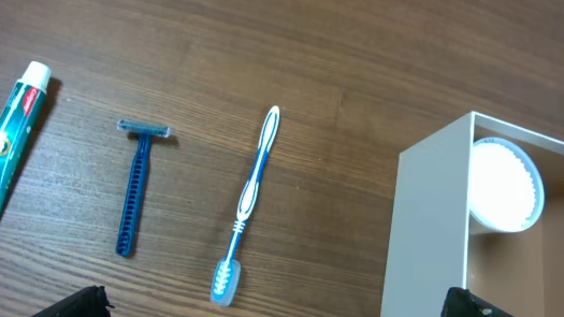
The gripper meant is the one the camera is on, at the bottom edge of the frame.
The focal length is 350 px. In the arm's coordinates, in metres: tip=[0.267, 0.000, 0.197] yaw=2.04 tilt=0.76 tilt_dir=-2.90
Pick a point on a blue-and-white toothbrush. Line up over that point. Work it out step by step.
Blue-and-white toothbrush: at (227, 275)
Spot straight below the gripper: (223, 289)
Error right in the image ≈ 0.002 m
Error up in the image ≈ 0.010 m
Image right, in the arm's axes = (cos(yaw), sin(yaw)) = (cos(2.04), sin(2.04)) = (-0.452, 0.892)
Image up, in the arm's axes = (-sin(yaw), cos(yaw)) = (-0.892, -0.452)
Move = error right * image right + error up * image up = 0.002 * (-0.452, 0.892) + 0.010 * (-0.892, -0.452) = (-0.010, -0.003) m
Goal = tip + move = (0.267, 0.000) + (-0.010, -0.003) = (0.257, -0.003) m
Length of the move = sqrt((-0.010)^2 + (-0.003)^2) = 0.010 m
Lined up before moving (within 0.02 m)? 0.010 < 0.02, so yes
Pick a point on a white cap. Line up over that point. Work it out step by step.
White cap: at (38, 72)
Spot straight below the gripper: (223, 289)
Error right in the image ≈ -0.161 m
Error up in the image ≈ 0.169 m
Image right, in the arm's axes = (cos(yaw), sin(yaw)) = (cos(2.04), sin(2.04)) = (-0.452, 0.892)
Image up, in the arm's axes = (-sin(yaw), cos(yaw)) = (-0.892, -0.452)
Move = error right * image right + error up * image up = -0.161 * (-0.452, 0.892) + 0.169 * (-0.892, -0.452) = (-0.078, -0.220) m
Goal = tip + move = (0.267, 0.000) + (-0.078, -0.220) = (0.189, -0.220) m
Length of the move = sqrt((-0.078)^2 + (-0.220)^2) = 0.233 m
Lined up before moving (within 0.02 m)? 0.233 >= 0.02, so no
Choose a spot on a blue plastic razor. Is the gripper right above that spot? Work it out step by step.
Blue plastic razor: at (145, 130)
Spot straight below the gripper: (223, 289)
Error right in the image ≈ -0.073 m
Error up in the image ≈ 0.129 m
Image right, in the arm's axes = (cos(yaw), sin(yaw)) = (cos(2.04), sin(2.04)) = (-0.452, 0.892)
Image up, in the arm's axes = (-sin(yaw), cos(yaw)) = (-0.892, -0.452)
Move = error right * image right + error up * image up = -0.073 * (-0.452, 0.892) + 0.129 * (-0.892, -0.452) = (-0.082, -0.123) m
Goal = tip + move = (0.267, 0.000) + (-0.082, -0.123) = (0.185, -0.123) m
Length of the move = sqrt((-0.082)^2 + (-0.123)^2) = 0.148 m
Lined up (within 0.02 m)? 0.148 >= 0.02, so no
